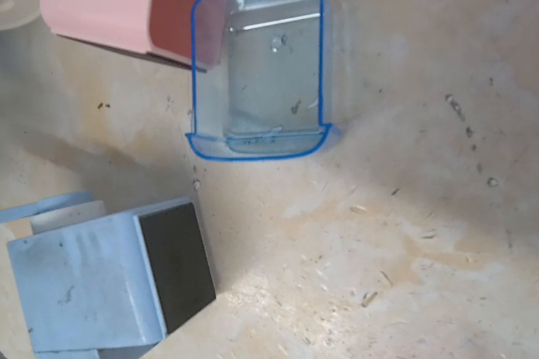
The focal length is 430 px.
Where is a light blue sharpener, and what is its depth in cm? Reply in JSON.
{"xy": [111, 273], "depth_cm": 16.9}
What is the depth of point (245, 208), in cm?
19.6
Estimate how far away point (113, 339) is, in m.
0.175
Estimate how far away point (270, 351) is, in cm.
20.5
